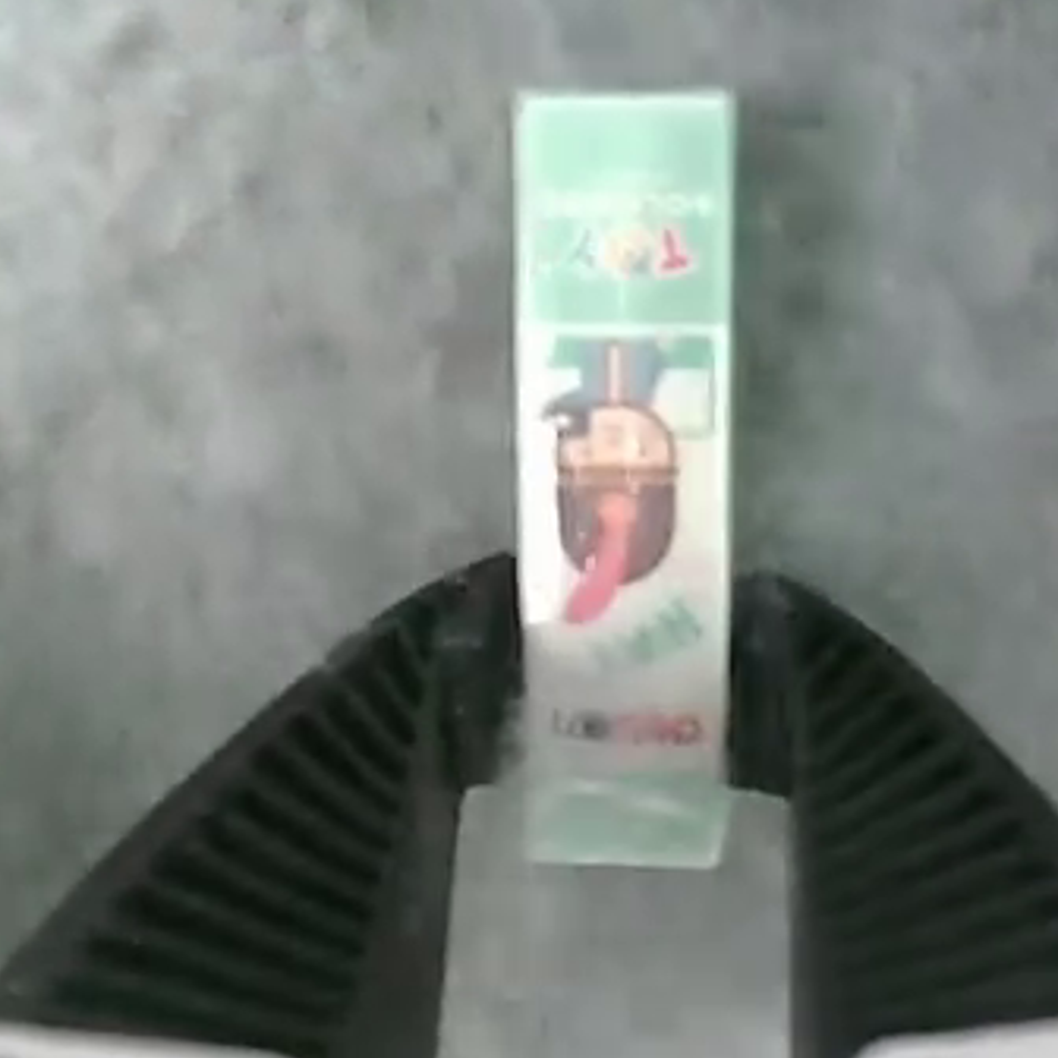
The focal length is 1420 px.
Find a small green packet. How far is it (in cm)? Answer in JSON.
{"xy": [621, 177], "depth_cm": 11.0}
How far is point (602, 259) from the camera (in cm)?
11.1
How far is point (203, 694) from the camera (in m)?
0.138
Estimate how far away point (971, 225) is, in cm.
12.9
